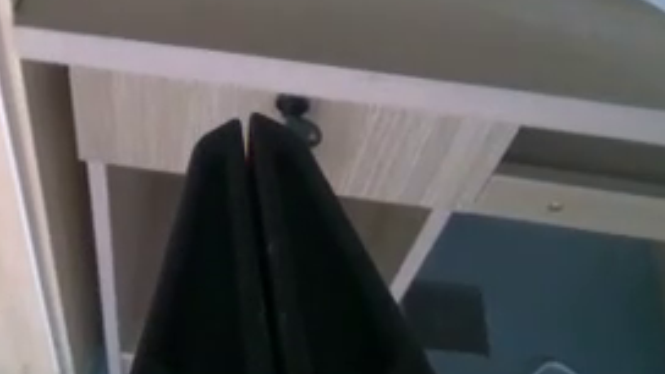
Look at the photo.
### Estimate how far from the lens the surface at (411, 96) is. I need it in inches.
about 19.2 inches

### What depth would a depth sensor at the camera report for the surface at (475, 79) (inches)?
about 19.2 inches

### What's the z-distance of the surface at (607, 360) from the camera (inches)?
about 50.7 inches

### how far is it the surface at (411, 96) to the surface at (424, 30)
I need it in inches.
about 1.7 inches

